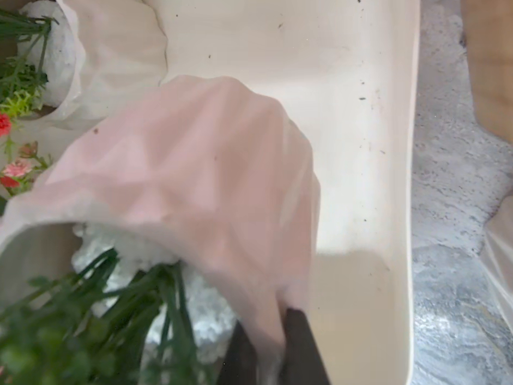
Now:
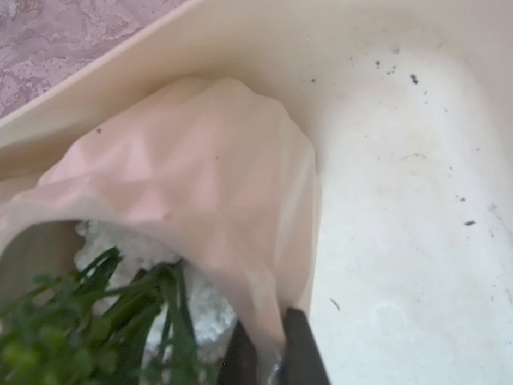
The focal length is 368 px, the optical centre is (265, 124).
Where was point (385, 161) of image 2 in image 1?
[325, 46]
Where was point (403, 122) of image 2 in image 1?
[344, 24]
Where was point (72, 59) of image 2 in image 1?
out of view
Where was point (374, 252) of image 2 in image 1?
[301, 103]
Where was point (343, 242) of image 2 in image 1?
[283, 93]
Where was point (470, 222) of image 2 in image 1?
[363, 98]
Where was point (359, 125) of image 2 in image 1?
[317, 18]
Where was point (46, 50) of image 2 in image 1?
out of view
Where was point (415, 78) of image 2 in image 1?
out of view
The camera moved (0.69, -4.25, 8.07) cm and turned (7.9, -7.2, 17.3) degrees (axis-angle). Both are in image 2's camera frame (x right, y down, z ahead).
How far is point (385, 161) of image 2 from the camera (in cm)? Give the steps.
Match in image 1: (325, 46)
Lens distortion: small, but non-square pixels can throw off triangulation
Depth by eye ~ 15.4 cm
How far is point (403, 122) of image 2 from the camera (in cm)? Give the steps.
Match in image 1: (344, 24)
Lens distortion: small, but non-square pixels can throw off triangulation
Depth by eye ~ 15.0 cm
